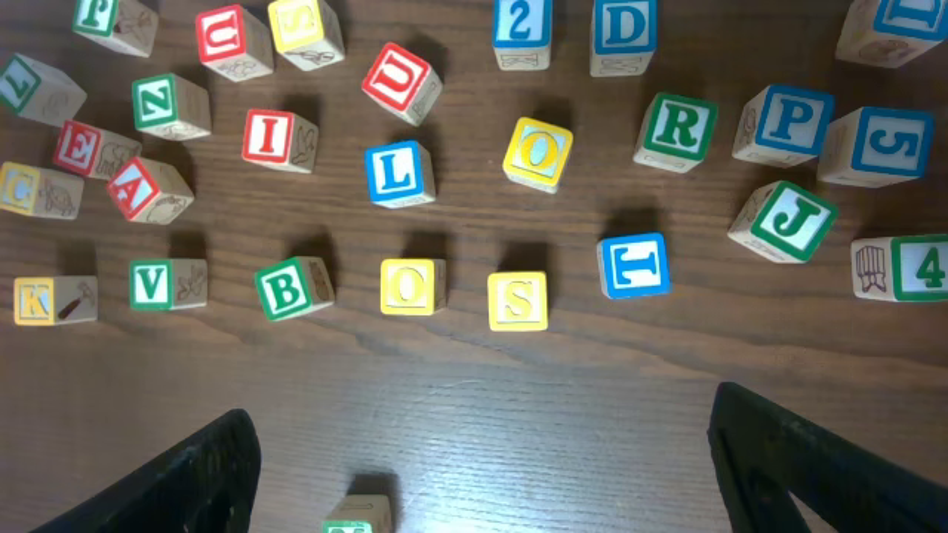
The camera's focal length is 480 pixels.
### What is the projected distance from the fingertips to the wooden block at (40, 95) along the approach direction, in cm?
25.1

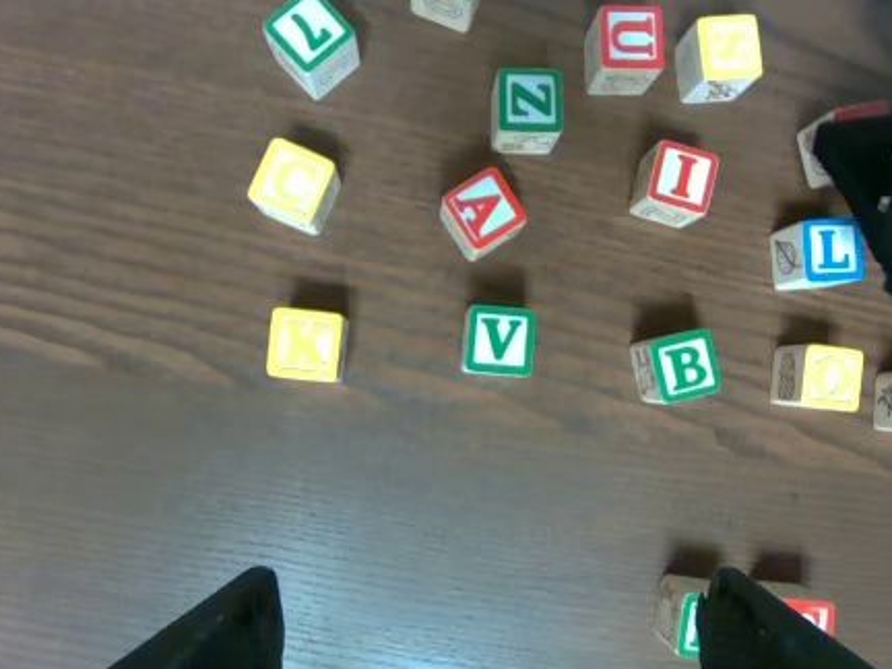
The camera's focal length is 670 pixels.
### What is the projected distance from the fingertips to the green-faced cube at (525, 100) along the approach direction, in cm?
25.8

